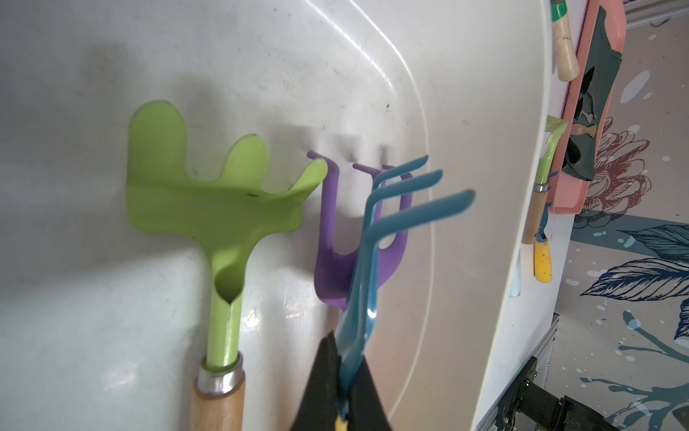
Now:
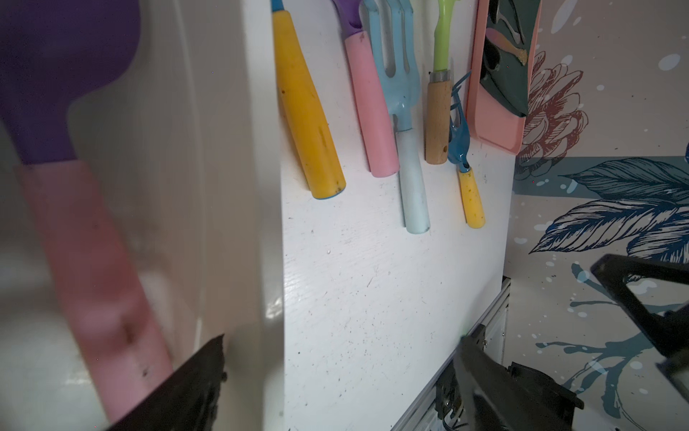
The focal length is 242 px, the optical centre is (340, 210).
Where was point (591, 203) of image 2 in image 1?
[647, 259]
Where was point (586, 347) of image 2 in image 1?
[632, 388]
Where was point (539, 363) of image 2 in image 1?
[582, 396]
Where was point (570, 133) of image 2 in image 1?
[632, 194]
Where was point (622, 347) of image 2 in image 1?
[668, 393]
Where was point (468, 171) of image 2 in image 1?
[544, 241]
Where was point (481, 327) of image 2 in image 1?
[534, 359]
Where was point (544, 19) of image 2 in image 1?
[613, 89]
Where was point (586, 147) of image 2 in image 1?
[647, 209]
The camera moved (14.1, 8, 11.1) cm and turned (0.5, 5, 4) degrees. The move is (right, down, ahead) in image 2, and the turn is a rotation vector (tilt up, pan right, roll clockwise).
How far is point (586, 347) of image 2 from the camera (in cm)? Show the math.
In image 1: (632, 388)
Lens distortion: small, but non-square pixels can throw off triangulation
Estimated depth: about 56.9 cm
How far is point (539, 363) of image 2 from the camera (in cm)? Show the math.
In image 1: (582, 396)
Lens distortion: small, but non-square pixels can throw off triangulation
Estimated depth: about 64.7 cm
